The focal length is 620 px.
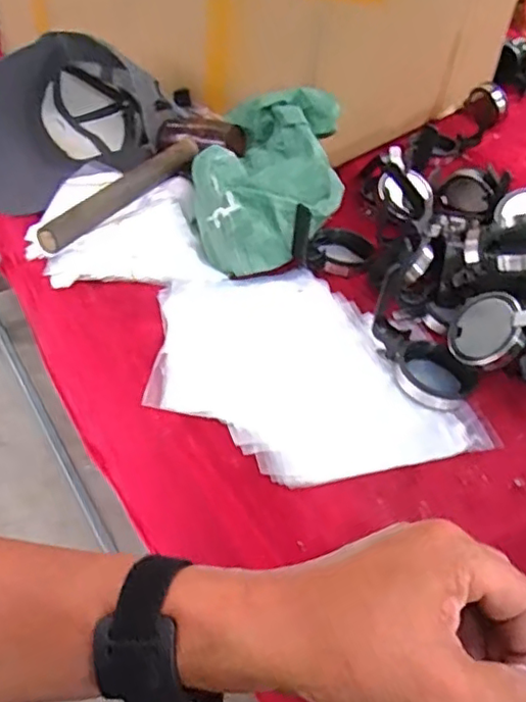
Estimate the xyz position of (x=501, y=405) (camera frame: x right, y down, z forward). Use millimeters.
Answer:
(210, 48, 550)

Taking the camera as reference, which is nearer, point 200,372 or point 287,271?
point 200,372

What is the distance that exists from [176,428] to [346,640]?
0.972 feet

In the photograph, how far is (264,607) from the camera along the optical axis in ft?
0.812

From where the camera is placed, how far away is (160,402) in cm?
51.3

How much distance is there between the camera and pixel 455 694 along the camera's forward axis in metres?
0.225

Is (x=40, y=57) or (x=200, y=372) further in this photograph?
(x=40, y=57)

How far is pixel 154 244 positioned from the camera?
0.635 metres

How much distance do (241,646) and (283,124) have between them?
575 mm

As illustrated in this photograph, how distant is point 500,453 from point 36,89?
0.685 meters

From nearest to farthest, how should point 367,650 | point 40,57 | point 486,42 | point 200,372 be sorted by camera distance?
point 367,650, point 200,372, point 40,57, point 486,42

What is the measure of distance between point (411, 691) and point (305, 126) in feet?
1.833

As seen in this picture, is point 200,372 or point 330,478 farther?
point 200,372

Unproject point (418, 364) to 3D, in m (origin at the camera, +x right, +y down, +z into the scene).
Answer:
(0.141, 0.012, 0.567)

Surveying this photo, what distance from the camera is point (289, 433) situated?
0.501 m

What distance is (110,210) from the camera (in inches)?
25.51

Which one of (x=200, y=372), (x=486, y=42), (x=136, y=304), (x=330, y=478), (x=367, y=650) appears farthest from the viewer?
(x=486, y=42)

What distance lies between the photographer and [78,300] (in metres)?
0.613

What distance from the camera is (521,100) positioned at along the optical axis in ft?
3.636

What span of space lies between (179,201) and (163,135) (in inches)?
6.90

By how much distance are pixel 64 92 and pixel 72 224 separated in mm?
258

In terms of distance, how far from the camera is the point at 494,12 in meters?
0.996

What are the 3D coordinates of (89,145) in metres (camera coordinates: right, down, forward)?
(-0.217, -0.257, 0.775)
